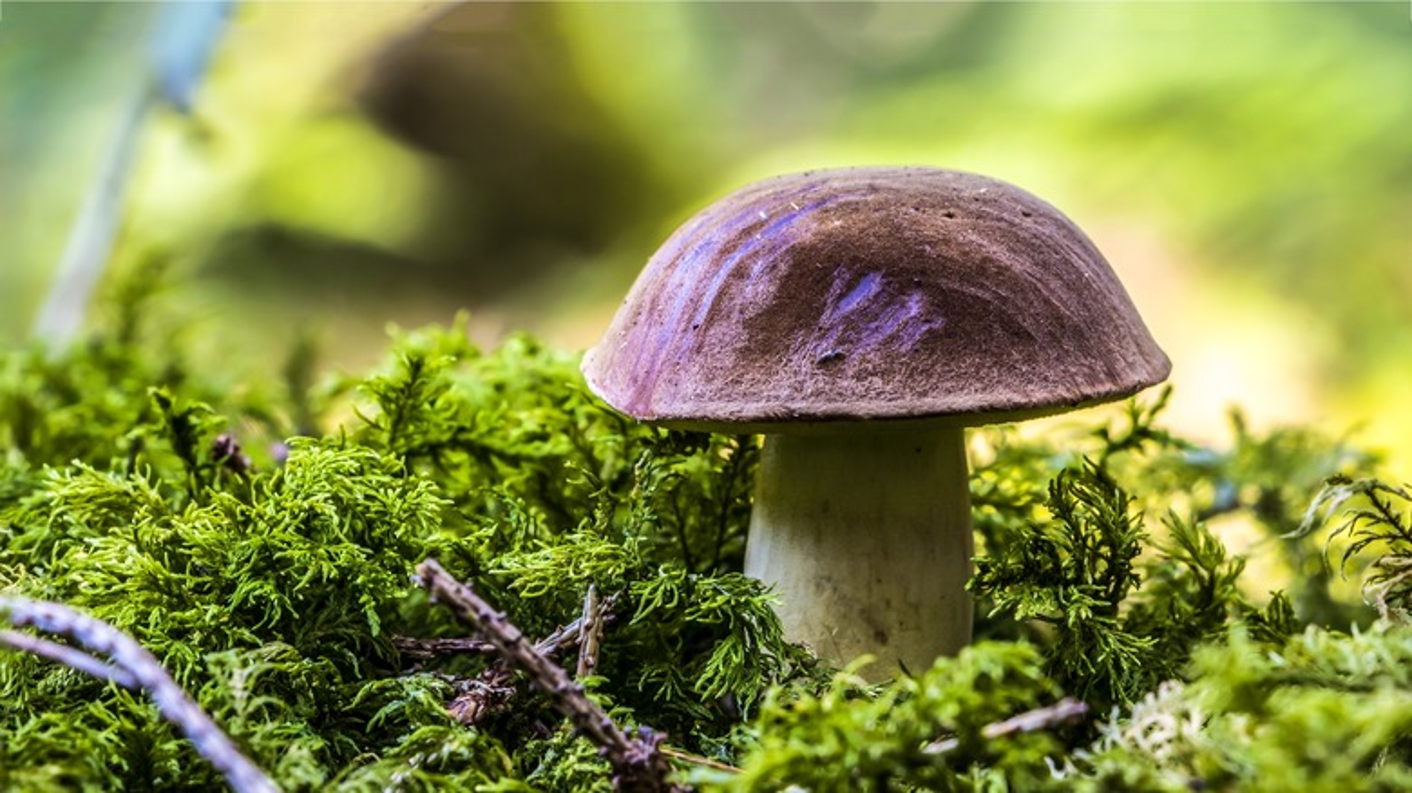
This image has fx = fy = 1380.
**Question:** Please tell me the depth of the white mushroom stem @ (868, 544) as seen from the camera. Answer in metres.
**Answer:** The white mushroom stem @ (868, 544) sits about 0.218 metres away.

